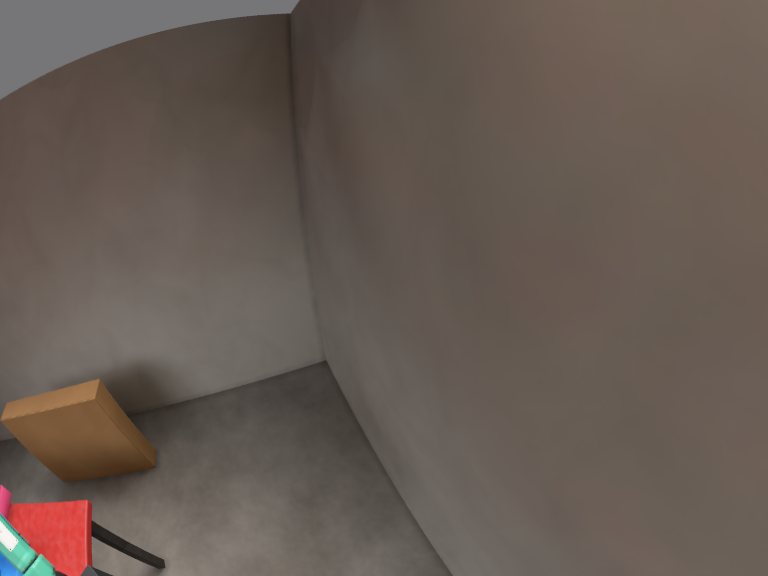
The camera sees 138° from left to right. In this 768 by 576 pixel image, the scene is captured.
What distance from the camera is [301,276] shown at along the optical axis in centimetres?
216.2

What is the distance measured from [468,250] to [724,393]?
1.624 ft

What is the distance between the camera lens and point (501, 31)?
0.35 m

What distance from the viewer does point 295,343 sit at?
2.41 m

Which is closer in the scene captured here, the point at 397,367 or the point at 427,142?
the point at 427,142

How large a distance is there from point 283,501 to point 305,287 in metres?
1.45

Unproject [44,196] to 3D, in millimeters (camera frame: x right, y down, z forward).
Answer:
(-1990, -536, 1051)

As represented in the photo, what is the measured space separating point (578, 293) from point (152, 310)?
226.2 centimetres

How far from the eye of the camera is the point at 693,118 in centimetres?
17.8

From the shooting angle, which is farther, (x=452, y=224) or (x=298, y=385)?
(x=298, y=385)

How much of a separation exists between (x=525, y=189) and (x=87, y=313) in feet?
8.08

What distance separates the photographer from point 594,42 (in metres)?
0.24

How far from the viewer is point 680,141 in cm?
20.2

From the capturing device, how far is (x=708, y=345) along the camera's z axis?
0.713ft

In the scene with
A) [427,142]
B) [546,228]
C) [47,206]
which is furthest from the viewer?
[47,206]

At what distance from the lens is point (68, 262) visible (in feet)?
4.26

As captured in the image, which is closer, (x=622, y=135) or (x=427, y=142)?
(x=622, y=135)

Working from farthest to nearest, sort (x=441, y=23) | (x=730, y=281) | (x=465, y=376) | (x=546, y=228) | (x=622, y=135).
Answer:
(x=465, y=376)
(x=441, y=23)
(x=546, y=228)
(x=622, y=135)
(x=730, y=281)

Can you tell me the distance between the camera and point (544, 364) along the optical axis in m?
0.48

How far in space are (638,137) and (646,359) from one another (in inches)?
10.47

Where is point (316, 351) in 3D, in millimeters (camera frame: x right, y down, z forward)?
(-552, 519, 2543)

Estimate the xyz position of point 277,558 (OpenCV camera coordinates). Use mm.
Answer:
(-586, 1487, 1246)

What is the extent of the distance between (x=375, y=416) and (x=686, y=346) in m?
1.55
